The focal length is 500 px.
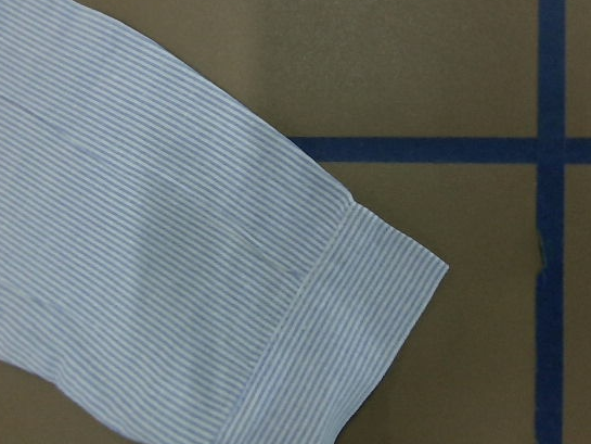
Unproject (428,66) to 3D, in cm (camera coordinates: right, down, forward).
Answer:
(5.2, -6.0, 19.5)

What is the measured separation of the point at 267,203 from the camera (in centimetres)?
19.2

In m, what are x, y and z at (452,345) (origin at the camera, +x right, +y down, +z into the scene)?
(0.059, 0.046, 0.192)

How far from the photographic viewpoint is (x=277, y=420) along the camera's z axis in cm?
18.4

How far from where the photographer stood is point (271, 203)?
192 mm

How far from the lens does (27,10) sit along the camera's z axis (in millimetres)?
207

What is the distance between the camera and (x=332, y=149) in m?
0.20

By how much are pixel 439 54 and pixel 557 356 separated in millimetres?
121

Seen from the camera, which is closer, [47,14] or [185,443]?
[185,443]

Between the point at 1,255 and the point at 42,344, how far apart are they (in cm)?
4.0

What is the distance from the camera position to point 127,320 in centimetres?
19.4

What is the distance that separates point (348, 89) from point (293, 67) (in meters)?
0.02

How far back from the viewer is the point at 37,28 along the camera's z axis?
20.6 centimetres

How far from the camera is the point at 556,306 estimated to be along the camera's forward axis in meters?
0.19

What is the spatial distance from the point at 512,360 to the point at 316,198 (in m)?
0.10

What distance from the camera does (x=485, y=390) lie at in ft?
0.62

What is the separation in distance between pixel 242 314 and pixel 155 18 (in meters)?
0.13

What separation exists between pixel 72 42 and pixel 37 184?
0.198ft

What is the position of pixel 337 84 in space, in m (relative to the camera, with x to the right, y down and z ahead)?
(0.017, -0.055, 0.198)
